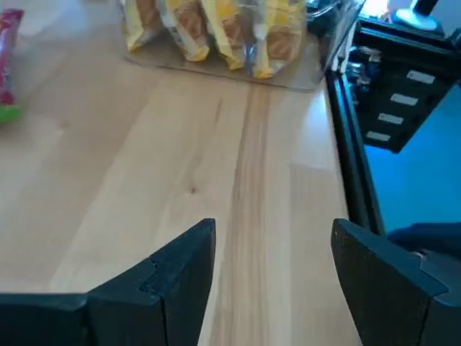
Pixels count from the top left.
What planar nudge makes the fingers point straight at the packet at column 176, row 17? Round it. Left 8cm, then up 10cm.
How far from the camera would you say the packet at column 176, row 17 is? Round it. 32cm.
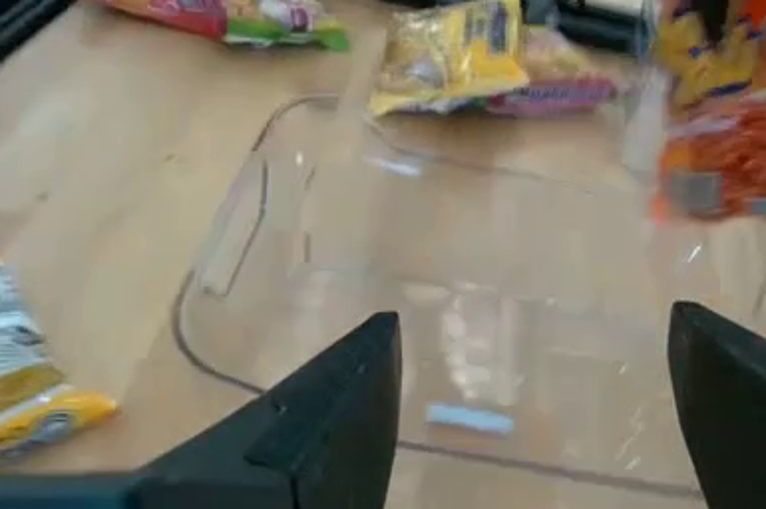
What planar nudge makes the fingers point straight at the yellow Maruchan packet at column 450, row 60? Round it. Left 2cm, then up 1cm.
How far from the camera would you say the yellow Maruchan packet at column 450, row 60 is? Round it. 48cm.
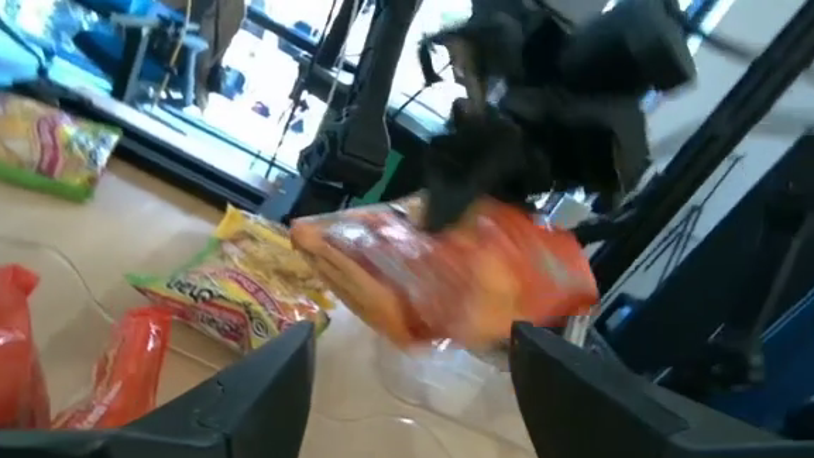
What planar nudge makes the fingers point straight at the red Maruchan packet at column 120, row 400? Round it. Left 11cm, then down 6cm.
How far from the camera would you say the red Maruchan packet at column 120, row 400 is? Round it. 18cm.
